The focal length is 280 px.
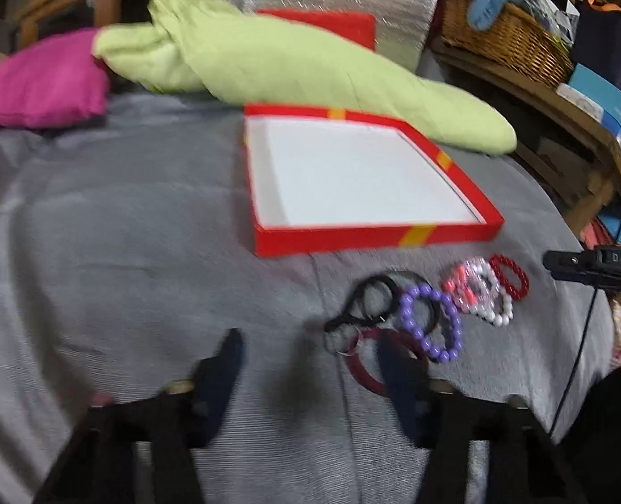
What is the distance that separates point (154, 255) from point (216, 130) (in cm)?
24.6

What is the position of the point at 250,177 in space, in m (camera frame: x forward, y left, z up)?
(0.251, 0.057, 0.072)

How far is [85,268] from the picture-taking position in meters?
0.168

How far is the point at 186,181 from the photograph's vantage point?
26.0 cm

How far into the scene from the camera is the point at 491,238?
268mm

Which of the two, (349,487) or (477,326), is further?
(477,326)

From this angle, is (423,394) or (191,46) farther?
(191,46)

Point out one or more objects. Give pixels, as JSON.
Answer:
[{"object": "dark-red bangle", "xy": [358, 368]}]

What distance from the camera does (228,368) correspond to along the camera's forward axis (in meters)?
0.093

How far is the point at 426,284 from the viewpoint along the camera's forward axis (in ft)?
0.697

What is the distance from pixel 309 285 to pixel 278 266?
2.8 centimetres

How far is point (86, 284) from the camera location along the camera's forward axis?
0.522 ft

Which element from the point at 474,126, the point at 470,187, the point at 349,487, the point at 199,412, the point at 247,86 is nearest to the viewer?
the point at 199,412

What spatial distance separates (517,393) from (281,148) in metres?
0.358

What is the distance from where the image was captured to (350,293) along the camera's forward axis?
0.195 m

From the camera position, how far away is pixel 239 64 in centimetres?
33.9

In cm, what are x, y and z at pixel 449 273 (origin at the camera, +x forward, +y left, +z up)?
(22.5, -12.5, -1.9)

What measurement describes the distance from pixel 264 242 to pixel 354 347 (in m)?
0.098
